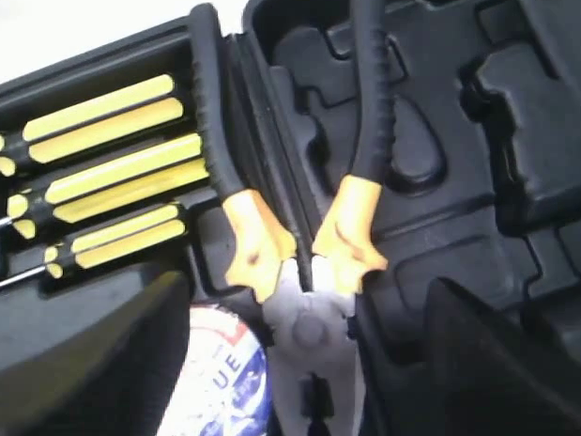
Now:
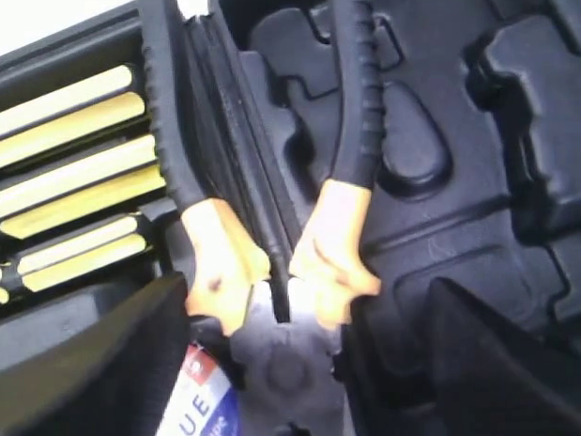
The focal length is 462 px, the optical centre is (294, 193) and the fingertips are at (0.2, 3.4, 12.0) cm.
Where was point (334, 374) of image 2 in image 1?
[348, 333]
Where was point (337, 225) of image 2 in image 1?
[354, 212]
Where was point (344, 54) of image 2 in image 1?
[363, 73]
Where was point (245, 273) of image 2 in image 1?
[277, 251]
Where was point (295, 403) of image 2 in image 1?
[315, 357]
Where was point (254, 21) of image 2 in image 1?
[278, 38]
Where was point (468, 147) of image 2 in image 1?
[461, 152]
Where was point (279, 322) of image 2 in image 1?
[303, 291]
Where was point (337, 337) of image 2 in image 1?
[351, 304]
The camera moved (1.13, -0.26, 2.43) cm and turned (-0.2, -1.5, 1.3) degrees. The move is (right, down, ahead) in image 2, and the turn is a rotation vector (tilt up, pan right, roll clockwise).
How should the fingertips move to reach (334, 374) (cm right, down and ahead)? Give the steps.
Match in image 1: (348, 333)
Lens distortion: small
Without the rotation = (348, 333) rotated by (0.2, 1.5, -1.3) degrees = (363, 330)
Shift in y = 330 - 374 = -44 px
Pixels from centre = 330 - 193 = 137 px
Depth = (focal length · move down - pixels from centre · move ahead) / shift = (462 · (-0.26) - 137 · 2.43) / (-44) = (-120.12 - 332.91) / (-44) = -453.03 / (-44) = 10.3 cm
Right of the camera = (x - centre x) · depth / focal length = (334 - 294) · 10.3 / 462 = 0.9 cm
Down from the camera = (y - centre y) · depth / focal length = (374 - 193) · 10.3 / 462 = 4.0 cm
From the fingertips = (right, down, depth) - fingertips = (0.9, 4.0, 10.3) - (0.2, 3.4, 12.0) = (0.7, 0.6, -1.7) cm
Between the fingers? yes
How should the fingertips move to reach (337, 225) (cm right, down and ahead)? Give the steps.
Match in image 1: (354, 212)
Lens distortion: small
Without the rotation = (354, 212) rotated by (0.2, 1.5, -1.3) degrees = (367, 209)
Shift in x = 367 - 337 = 30 px
Pixels from centre = 367 - 294 = 73 px
Depth = (focal length · move right - pixels from centre · move ahead) / shift = (462 · 1.13 - 73 · 2.43) / 30 = (522.06 - 177.39) / 30 = 344.67 / 30 = 11.5 cm
Right of the camera = (x - centre x) · depth / focal length = (337 - 294) · 11.5 / 462 = 1.1 cm
Down from the camera = (y - centre y) · depth / focal length = (225 - 193) · 11.5 / 462 = 0.8 cm
From the fingertips = (right, down, depth) - fingertips = (1.1, 0.8, 11.5) - (0.2, 3.4, 12.0) = (0.9, -2.6, -0.5) cm
Between the fingers? no
